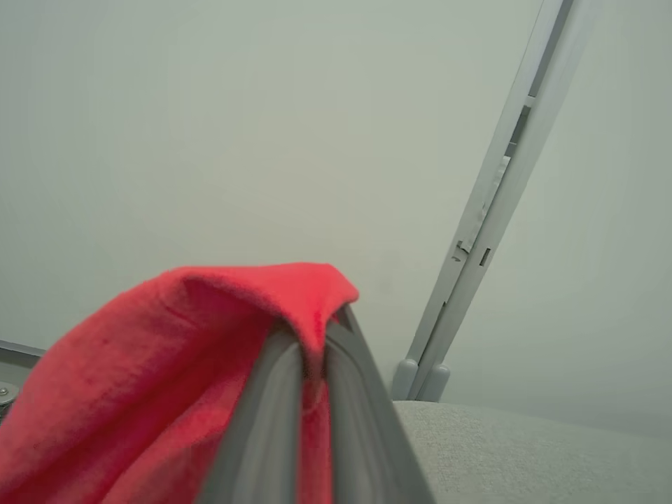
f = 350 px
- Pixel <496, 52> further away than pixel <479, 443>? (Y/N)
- Y
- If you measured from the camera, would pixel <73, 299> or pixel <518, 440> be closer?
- pixel <518, 440>
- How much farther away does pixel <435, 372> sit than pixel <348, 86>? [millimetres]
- 196 mm
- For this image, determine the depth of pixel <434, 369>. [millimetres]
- 736 mm
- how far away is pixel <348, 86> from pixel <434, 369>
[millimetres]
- 571 mm
